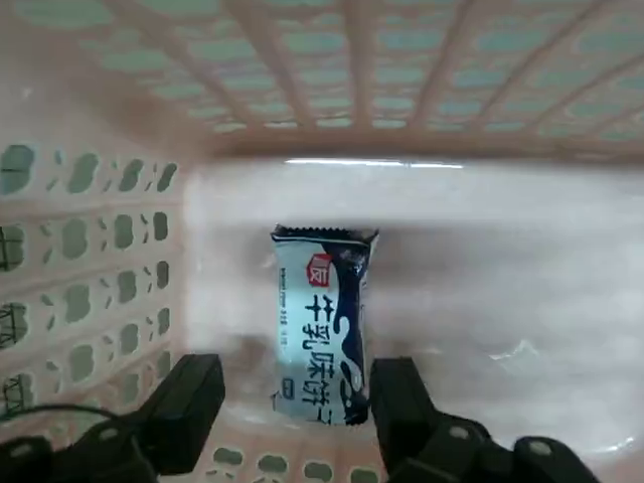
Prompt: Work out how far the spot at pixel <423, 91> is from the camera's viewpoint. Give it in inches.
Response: 4.7 in.

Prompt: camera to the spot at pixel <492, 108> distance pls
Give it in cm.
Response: 13.1 cm.

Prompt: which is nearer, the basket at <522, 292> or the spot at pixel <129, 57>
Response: The spot at pixel <129, 57>.

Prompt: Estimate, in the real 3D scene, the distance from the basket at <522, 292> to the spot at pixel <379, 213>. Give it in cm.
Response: 7.7 cm.

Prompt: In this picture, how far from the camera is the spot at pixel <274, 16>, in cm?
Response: 7.5 cm.

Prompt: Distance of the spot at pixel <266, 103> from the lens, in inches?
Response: 5.2 in.

